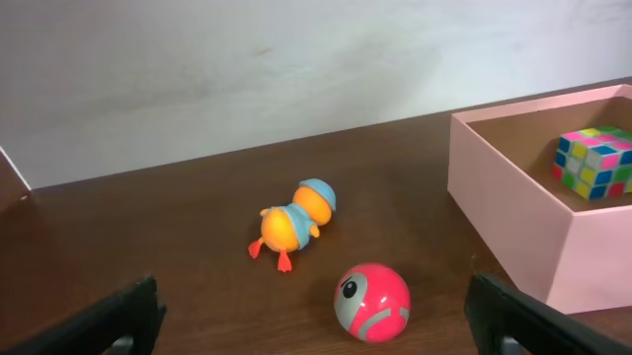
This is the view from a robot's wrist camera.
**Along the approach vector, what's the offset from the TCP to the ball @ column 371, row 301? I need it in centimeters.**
9.3cm

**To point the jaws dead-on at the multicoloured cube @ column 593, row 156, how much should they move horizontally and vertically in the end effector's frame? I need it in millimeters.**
right 281mm; down 49mm

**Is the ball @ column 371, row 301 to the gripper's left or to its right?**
right

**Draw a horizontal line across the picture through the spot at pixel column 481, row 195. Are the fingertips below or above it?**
below

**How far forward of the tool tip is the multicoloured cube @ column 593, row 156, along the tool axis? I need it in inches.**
9.0in

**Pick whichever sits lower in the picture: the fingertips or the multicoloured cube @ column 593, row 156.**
the fingertips

